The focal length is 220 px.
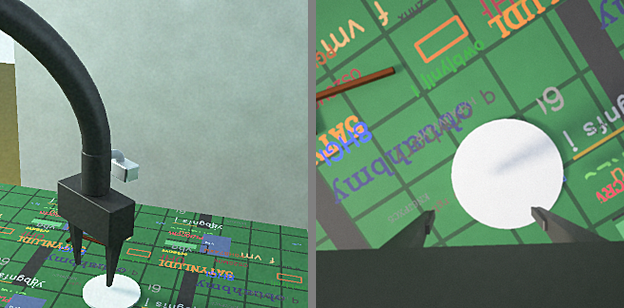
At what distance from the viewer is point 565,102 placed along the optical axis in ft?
0.597

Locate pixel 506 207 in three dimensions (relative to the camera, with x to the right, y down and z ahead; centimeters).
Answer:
(3.0, 4.4, 18.6)

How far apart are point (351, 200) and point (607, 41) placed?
0.250 m

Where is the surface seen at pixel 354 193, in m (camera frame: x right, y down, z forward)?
(-0.100, 0.034, 0.190)

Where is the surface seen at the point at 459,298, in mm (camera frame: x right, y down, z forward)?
(-2, 27, 42)

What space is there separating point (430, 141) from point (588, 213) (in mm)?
147

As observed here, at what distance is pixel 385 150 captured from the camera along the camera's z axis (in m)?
0.187

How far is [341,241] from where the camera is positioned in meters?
0.195

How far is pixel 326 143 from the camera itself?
0.186m

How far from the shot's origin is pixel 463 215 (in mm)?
192

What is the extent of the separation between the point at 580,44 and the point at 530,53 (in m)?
0.040

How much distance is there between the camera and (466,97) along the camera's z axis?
0.182 m

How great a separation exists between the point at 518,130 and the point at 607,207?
0.328 ft

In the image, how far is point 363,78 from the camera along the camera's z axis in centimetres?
17.5

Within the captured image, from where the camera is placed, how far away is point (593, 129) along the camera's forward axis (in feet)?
0.604

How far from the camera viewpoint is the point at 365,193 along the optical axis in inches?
7.49
